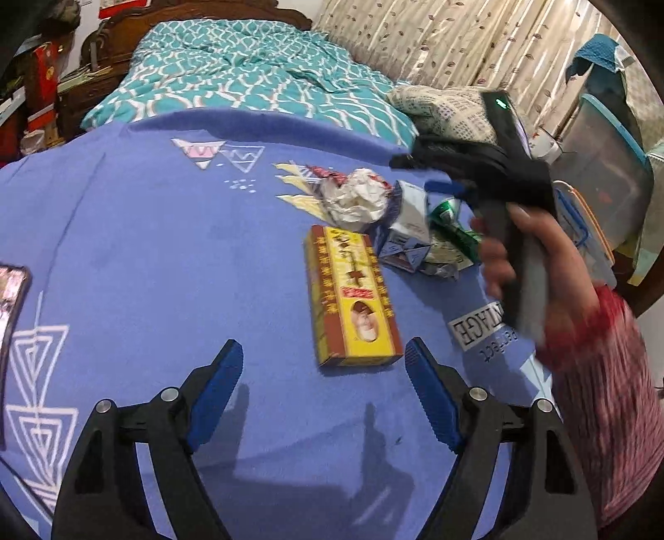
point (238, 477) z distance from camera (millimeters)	111
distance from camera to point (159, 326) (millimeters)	149
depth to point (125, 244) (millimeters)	171
